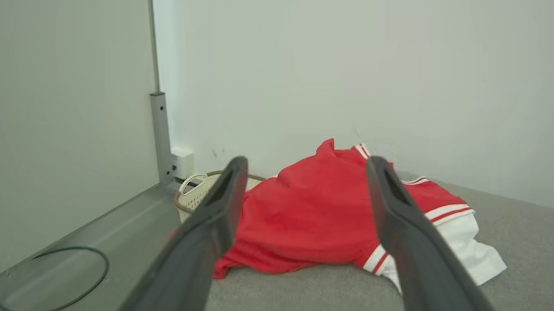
**Question:** Let me know the depth of point <342, 220>. I need it in millimetres.
**Answer:** about 324 millimetres

**Question:** Now find how far point <507, 84> is from point <70, 227>. I need it in millimetres.
**Answer:** about 1018 millimetres

**Question:** From the camera's point of view, which is nearer: point <70, 227> or point <298, 304>?
**Answer:** point <298, 304>

**Question:** What distance is point <200, 76> from the camera at in millimetres?
**Answer:** about 874 millimetres

**Question:** What depth would a depth sensor at the camera report for point <507, 9> in millimetres?
**Answer:** about 495 millimetres

**Question:** What is the distance between the camera and point <507, 84> in millimetres?
**Answer:** about 530 millimetres

**Question:** Checking: how far is point <538, 32> from my camera right now in millimetres?
**Answer:** about 483 millimetres

**Question:** Judging from the image, how far is point <342, 220> from point <507, 9> in millimetres?
**Answer:** about 516 millimetres

